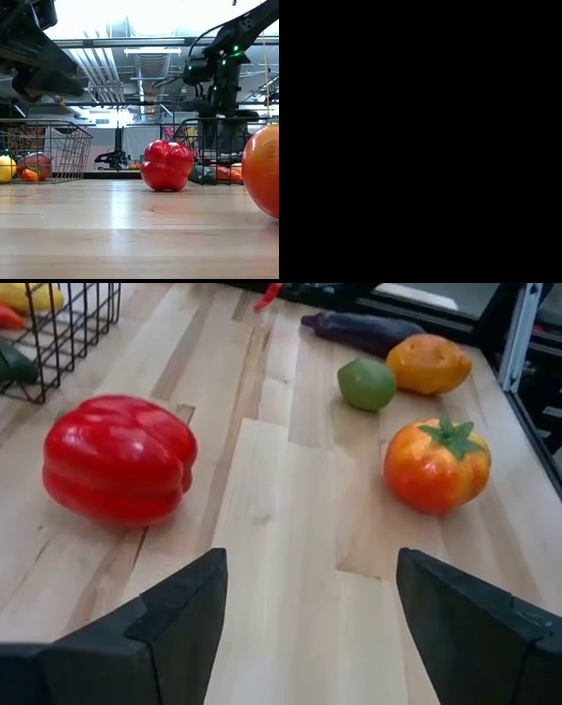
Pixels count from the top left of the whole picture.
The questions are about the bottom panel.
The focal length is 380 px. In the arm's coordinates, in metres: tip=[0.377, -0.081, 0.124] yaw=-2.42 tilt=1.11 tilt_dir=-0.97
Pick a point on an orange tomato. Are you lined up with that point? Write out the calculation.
Orange tomato: pixel (437, 464)
Spot straight below the gripper: (243, 693)
Error right in the picture ≈ 0.124 m
Error up in the picture ≈ 0.148 m
Picture right, in the arm's axes = (cos(yaw), sin(yaw)) = (cos(-2.42), sin(-2.42)) = (-0.751, -0.661)
Picture up, in the arm's axes = (-sin(yaw), cos(yaw)) = (0.661, -0.751)
Move = error right * picture right + error up * picture up = 0.124 * (-0.751, -0.661) + 0.148 * (0.661, -0.751) = (0.005, -0.193) m
New position = tip + move = (0.377, -0.081) + (0.005, -0.193) = (0.382, -0.274) m
Distance to move = sqrt(0.005^2 + (-0.193)^2) = 0.193 m
Lined up (within 0.02 m)? 0.193 >= 0.02, so no
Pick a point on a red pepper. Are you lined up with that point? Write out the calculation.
Red pepper: pixel (121, 459)
Spot straight below the gripper: (243, 693)
Error right in the picture ≈ -0.085 m
Error up in the picture ≈ 0.095 m
Picture right, in the arm's axes = (cos(yaw), sin(yaw)) = (cos(-2.42), sin(-2.42)) = (-0.751, -0.661)
Picture up, in the arm's axes = (-sin(yaw), cos(yaw)) = (0.661, -0.751)
Move = error right * picture right + error up * picture up = -0.085 * (-0.751, -0.661) + 0.095 * (0.661, -0.751) = (0.127, -0.015) m
New position = tip + move = (0.377, -0.081) + (0.127, -0.015) = (0.504, -0.096) m
Distance to move = sqrt(0.127^2 + (-0.015)^2) = 0.128 m
Lined up (within 0.02 m)? 0.128 >= 0.02, so no
